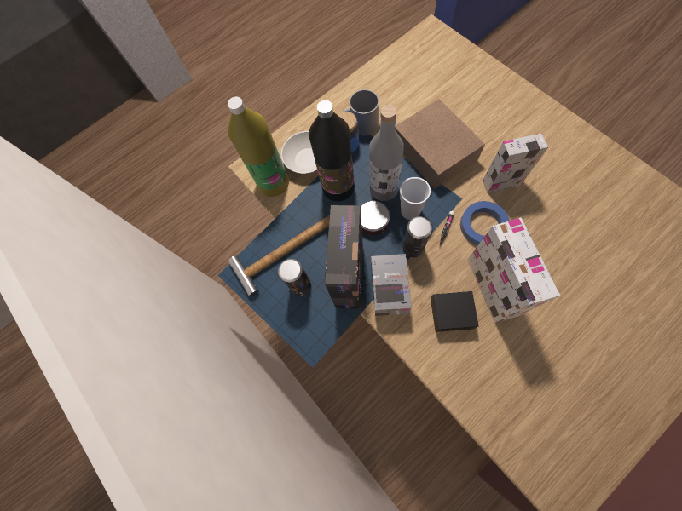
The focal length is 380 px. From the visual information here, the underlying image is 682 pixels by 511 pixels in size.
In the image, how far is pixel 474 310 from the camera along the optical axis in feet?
2.770

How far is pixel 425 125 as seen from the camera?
0.980 meters

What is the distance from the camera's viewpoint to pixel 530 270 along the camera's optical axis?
69.8 cm

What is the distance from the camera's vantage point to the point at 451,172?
970 millimetres

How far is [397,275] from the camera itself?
33.63 inches

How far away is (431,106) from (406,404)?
1.052 metres

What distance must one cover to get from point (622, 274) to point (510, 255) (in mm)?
389

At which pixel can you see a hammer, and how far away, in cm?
(273, 256), 94.2 cm

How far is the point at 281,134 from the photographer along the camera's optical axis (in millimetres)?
1094

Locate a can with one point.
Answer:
(294, 277)

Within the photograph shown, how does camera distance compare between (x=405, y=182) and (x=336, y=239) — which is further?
(x=405, y=182)

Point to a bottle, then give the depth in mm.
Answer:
(385,157), 814 mm

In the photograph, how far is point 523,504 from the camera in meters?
0.952

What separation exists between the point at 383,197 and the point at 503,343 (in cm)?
45.4

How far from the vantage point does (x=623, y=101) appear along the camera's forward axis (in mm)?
1785

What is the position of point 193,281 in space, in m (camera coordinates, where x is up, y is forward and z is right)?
(-0.079, 1.146, -0.450)

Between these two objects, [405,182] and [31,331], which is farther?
[405,182]

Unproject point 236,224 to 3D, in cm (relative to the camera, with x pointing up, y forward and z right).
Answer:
(14.3, 173.1, -48.0)

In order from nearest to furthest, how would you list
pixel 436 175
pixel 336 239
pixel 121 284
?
pixel 121 284
pixel 336 239
pixel 436 175

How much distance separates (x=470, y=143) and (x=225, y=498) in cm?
89.3
